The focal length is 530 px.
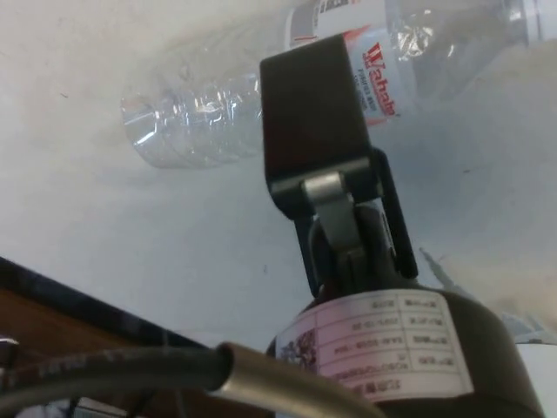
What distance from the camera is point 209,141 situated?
11.22 inches

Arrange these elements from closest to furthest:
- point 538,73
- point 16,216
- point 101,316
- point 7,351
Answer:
point 538,73 → point 16,216 → point 101,316 → point 7,351

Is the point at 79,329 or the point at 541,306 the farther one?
the point at 79,329

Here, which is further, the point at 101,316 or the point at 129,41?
the point at 101,316

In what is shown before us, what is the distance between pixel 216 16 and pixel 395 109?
116 millimetres

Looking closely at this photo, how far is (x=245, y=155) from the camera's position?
294mm

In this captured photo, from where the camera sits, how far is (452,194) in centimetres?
39.3

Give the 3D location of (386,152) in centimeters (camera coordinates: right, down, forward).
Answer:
(7.3, -4.5, 36.5)

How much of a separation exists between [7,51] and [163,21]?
0.361 ft

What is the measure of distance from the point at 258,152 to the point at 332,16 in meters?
0.083

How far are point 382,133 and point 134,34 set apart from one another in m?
0.166

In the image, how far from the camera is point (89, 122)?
0.379 m

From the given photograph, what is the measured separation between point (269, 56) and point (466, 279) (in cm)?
31.2

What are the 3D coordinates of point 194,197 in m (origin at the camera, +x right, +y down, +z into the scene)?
(-0.071, -0.018, 0.437)

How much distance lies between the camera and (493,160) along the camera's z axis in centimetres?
35.9

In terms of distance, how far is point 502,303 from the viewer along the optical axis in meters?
0.512

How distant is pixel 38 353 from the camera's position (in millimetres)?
958

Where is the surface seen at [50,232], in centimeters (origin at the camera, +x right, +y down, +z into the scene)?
(-22.2, 1.4, 51.7)

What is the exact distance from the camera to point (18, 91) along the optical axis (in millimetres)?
362

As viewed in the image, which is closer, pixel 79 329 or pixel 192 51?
pixel 192 51

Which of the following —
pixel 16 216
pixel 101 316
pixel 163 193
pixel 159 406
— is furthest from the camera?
pixel 159 406

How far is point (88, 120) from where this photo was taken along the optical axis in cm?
37.7

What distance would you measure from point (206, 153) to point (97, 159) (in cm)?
15.8
